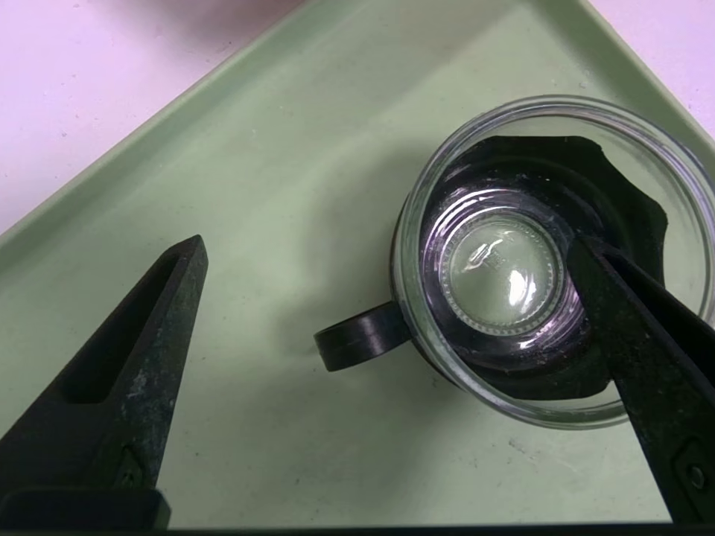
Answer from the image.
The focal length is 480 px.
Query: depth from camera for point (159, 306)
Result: roughly 9.2 cm
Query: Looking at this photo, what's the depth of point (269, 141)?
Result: roughly 16.2 cm
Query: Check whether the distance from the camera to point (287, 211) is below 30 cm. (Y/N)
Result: Y
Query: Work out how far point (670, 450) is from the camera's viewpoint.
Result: roughly 8.3 cm
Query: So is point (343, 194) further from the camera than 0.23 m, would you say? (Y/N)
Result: N
